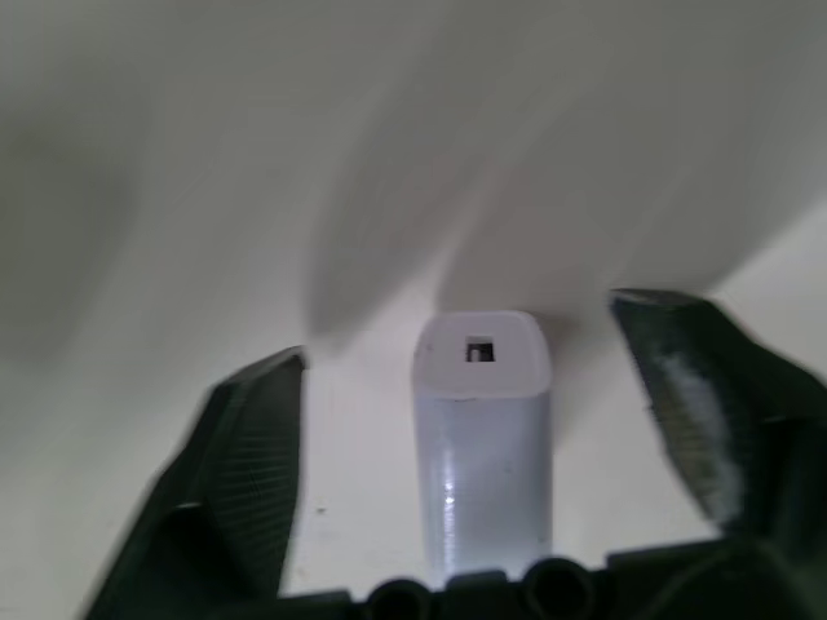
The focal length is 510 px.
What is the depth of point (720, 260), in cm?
9.8
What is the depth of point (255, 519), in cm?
7.4
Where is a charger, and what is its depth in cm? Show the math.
Location: (481, 428)
Edge pixels: (416, 448), (550, 446)
Size in the image = √((550 - 416)² + (448 - 446)²) = 134 px
Real size ≈ 2.3 cm
Distance = focal length × real size / size in the image = 510 × 2.3 / 134 = 8.8 cm
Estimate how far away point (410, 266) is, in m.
0.109
